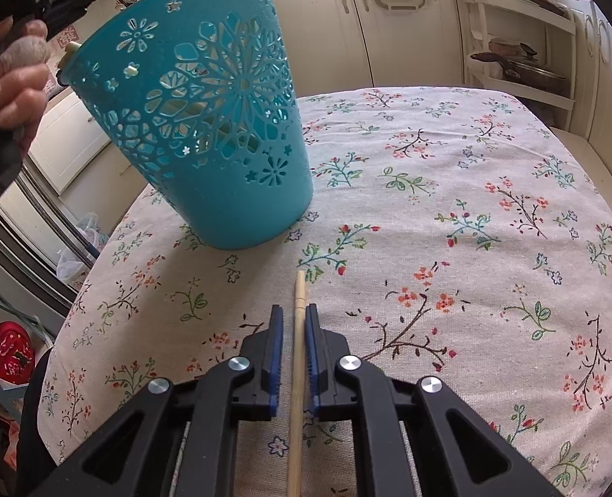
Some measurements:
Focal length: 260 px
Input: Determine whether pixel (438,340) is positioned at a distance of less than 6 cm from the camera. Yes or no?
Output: no
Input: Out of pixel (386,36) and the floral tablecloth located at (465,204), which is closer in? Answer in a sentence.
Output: Looking at pixel (386,36) and the floral tablecloth located at (465,204), what sits nearer the lens is the floral tablecloth located at (465,204).
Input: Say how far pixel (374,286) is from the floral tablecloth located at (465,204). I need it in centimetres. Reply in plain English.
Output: Straight-line distance, pixel (374,286) to the floral tablecloth located at (465,204): 8.7 cm.
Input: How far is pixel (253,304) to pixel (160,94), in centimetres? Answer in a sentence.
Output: The distance separating pixel (253,304) and pixel (160,94) is roughly 11.9 cm.
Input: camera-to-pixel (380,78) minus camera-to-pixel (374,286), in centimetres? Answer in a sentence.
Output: The additional distance from the camera to pixel (380,78), beyond pixel (374,286), is 68.4 cm.
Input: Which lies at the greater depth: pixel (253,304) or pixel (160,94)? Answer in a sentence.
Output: Ranking pixel (253,304) and pixel (160,94) by depth, the farther comes out as pixel (253,304).
